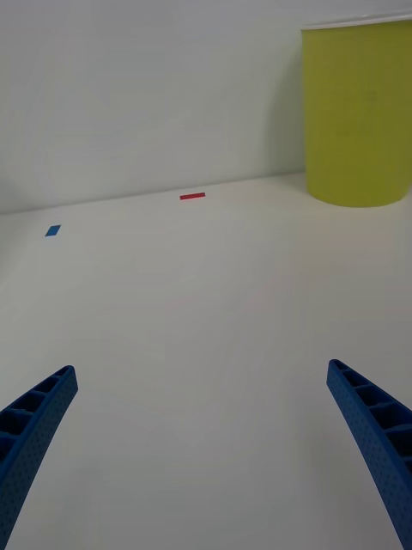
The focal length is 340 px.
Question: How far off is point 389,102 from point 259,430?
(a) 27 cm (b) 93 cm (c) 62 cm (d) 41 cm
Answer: d

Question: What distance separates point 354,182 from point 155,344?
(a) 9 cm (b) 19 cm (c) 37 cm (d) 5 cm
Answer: c

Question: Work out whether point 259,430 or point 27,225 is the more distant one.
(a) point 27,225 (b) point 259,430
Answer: a

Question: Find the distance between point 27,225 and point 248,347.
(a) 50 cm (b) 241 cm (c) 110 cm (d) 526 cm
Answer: a

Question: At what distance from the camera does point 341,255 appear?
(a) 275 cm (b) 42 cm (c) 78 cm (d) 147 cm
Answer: b

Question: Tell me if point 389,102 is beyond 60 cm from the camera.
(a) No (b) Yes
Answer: a

